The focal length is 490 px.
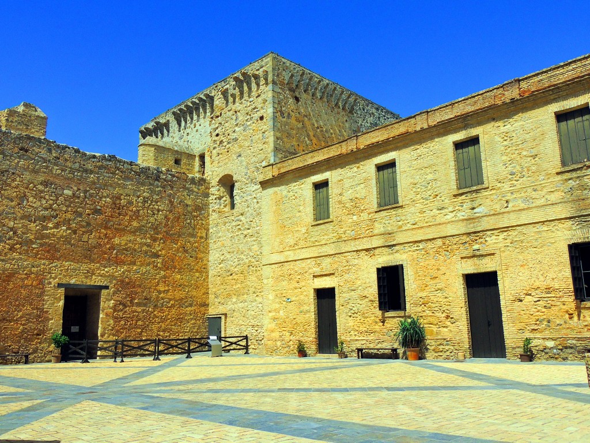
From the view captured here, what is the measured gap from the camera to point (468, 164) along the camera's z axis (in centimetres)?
1340

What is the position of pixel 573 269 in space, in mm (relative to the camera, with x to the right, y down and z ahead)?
(6387, 1103, 11133)

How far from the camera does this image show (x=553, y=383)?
25.7ft

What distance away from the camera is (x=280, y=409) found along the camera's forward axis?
20.3 ft

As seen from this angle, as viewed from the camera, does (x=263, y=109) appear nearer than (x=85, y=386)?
No

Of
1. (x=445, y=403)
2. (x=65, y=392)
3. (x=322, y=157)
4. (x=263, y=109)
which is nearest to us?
(x=445, y=403)

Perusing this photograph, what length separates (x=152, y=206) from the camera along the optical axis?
65.5 feet

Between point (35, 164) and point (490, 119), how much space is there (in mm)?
14870

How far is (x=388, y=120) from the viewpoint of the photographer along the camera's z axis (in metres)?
27.3

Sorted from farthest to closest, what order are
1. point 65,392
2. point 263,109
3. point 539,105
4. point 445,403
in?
point 263,109
point 539,105
point 65,392
point 445,403

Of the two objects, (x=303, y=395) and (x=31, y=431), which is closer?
(x=31, y=431)

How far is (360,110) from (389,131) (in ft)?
33.4

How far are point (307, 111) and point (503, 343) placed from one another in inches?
516

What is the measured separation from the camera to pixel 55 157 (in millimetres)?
17531

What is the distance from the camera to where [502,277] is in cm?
1220

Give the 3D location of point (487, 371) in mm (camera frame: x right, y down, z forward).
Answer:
(3877, 3016, 9797)

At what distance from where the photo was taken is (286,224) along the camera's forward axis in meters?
17.8

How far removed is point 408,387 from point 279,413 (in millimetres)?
2945

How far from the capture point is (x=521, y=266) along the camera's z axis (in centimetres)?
1193

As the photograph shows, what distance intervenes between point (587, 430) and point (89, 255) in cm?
1678

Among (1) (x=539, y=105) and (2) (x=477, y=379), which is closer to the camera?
(2) (x=477, y=379)

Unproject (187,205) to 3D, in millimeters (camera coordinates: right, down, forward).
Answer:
(-4678, -715, 21141)

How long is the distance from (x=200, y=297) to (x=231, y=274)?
6.48 ft
